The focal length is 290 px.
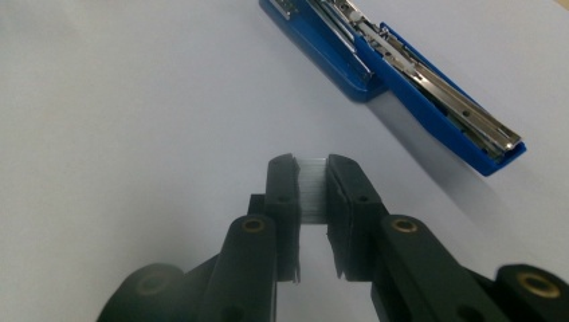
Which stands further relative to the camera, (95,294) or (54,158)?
(54,158)

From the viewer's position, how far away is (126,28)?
0.229 m

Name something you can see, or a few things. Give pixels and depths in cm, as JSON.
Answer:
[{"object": "long metal track", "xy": [428, 81], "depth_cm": 16.7}]

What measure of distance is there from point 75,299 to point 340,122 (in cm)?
17.9

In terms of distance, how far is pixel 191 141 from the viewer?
18.7 centimetres

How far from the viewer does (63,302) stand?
0.146 m

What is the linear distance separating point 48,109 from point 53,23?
8.6 cm

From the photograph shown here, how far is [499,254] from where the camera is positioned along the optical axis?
0.159 m

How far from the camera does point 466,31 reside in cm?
23.2

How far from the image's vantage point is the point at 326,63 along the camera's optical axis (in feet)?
0.674

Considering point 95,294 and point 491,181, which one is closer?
point 95,294

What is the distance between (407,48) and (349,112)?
0.169ft

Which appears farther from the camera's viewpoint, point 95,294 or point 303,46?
point 303,46

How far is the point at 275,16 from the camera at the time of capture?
229 millimetres

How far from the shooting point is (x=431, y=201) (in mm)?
172

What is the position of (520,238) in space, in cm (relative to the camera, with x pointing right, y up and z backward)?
(13.4, -4.3, -16.3)

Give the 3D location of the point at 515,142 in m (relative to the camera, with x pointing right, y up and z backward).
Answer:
(0.113, 0.009, -0.141)

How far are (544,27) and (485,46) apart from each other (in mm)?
57
